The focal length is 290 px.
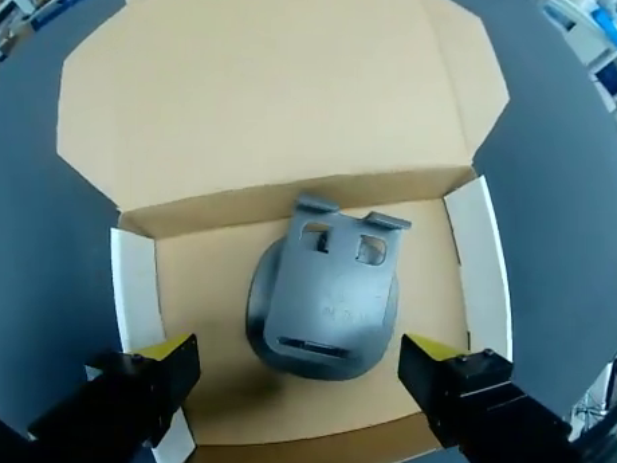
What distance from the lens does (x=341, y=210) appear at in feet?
0.55

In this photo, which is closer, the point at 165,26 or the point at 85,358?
the point at 165,26

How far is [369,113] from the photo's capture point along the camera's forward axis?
0.13 metres

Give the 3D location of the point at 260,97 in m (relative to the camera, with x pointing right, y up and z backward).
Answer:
(-0.023, 0.066, -0.126)

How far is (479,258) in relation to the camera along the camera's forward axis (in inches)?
5.76

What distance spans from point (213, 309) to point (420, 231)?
134mm

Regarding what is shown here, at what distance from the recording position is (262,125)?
0.13 meters

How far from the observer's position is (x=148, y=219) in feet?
0.44

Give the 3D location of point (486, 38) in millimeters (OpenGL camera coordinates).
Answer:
(121, 132, -128)

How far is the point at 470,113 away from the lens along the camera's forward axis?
0.14 m

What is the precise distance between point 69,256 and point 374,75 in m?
0.23

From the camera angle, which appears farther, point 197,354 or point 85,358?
point 85,358

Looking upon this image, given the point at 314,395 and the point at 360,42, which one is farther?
the point at 314,395

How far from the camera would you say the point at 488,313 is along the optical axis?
138mm

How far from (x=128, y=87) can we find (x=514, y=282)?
0.918ft

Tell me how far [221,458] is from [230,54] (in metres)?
0.23

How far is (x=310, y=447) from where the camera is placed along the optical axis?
0.432 feet

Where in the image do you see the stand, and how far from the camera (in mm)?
[323,301], 141 mm
